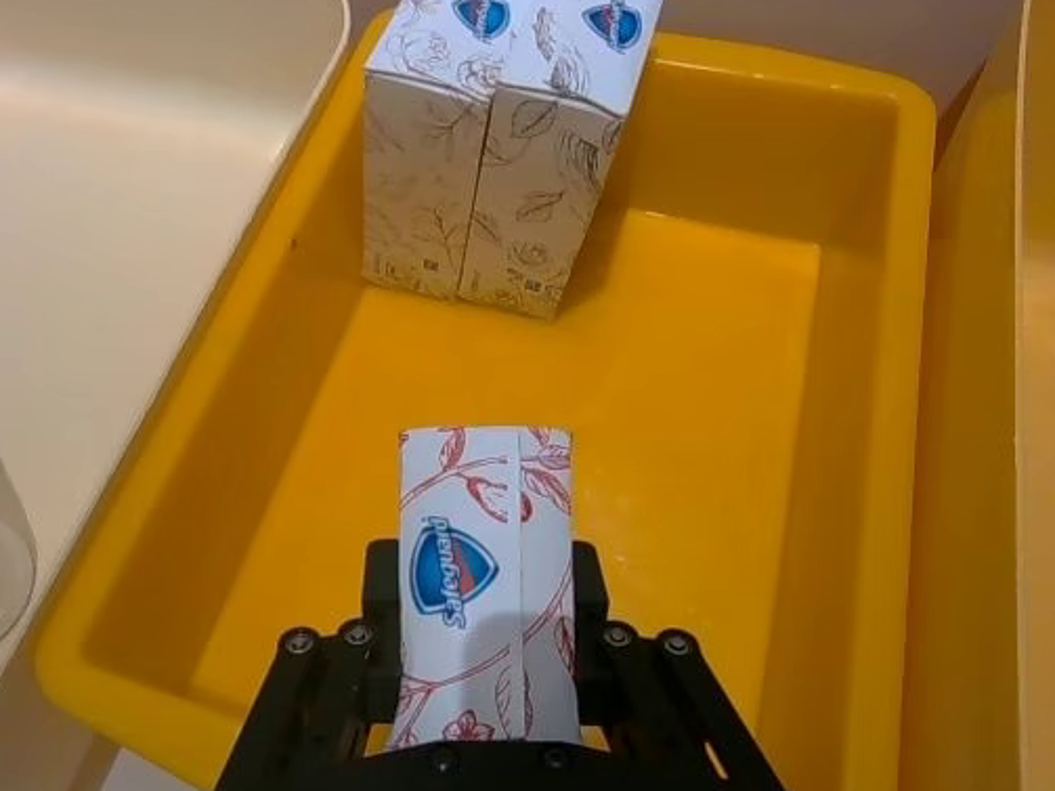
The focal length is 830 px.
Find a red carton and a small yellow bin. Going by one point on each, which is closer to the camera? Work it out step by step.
Red carton: pixel (487, 502), depth: about 15.9 cm
Small yellow bin: pixel (712, 385), depth: about 28.0 cm
Comparison: 15.9 < 28.0
Closer: red carton
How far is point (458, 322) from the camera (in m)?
0.30
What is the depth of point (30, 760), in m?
0.19
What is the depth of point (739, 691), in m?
0.23
